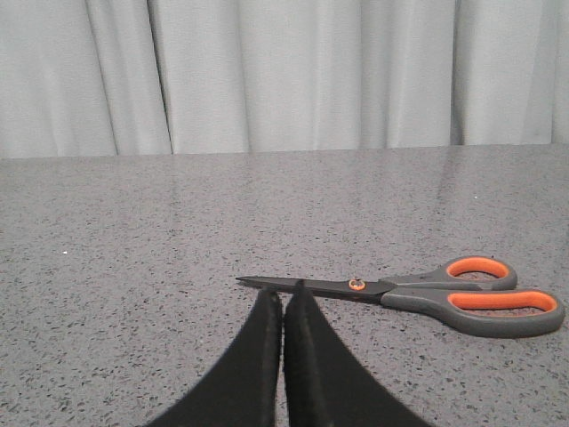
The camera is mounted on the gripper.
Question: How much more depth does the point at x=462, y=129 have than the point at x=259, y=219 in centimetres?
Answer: 24.1cm, approximately.

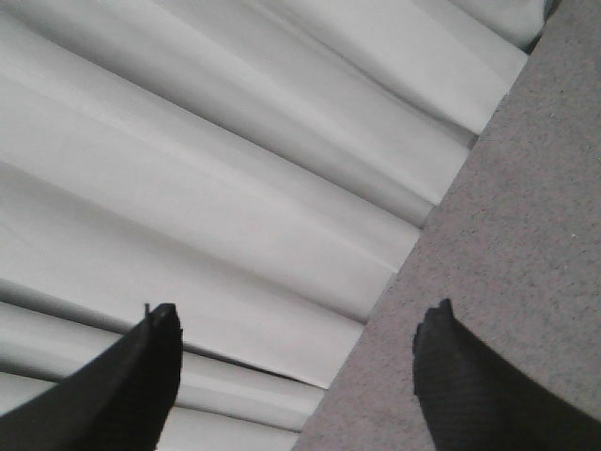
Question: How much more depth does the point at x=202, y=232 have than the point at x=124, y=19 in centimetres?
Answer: 9.8cm, approximately.

